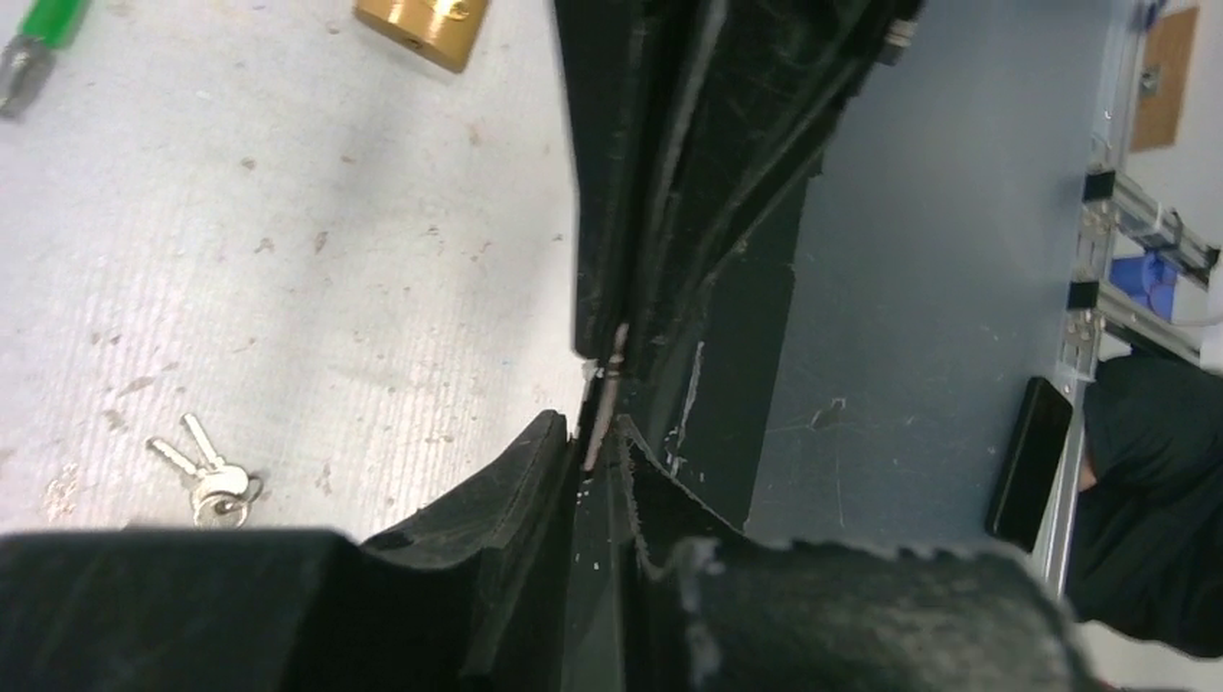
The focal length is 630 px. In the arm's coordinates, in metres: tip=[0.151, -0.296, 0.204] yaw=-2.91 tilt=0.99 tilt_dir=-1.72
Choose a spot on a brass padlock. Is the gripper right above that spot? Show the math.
Brass padlock: at (447, 35)
Spot straight below the gripper: (415, 386)
Gap right in the image ≈ 0.010 m
Gap up in the image ≈ 0.175 m
Image right, in the arm's axes = (cos(yaw), sin(yaw)) = (cos(-2.91), sin(-2.91)) = (-0.973, -0.230)
Image up, in the arm's axes = (-sin(yaw), cos(yaw)) = (0.230, -0.973)
Move = gap right × image right + gap up × image up = 0.010 × (-0.973, -0.230) + 0.175 × (0.230, -0.973) = (0.031, -0.173) m
Goal = tip + move = (0.151, -0.296) + (0.031, -0.173) = (0.182, -0.469) m
Length of the move = √(0.031² + (-0.173)²) = 0.176 m
Lined up (within 0.02 m)? 0.176 ≥ 0.02, so no
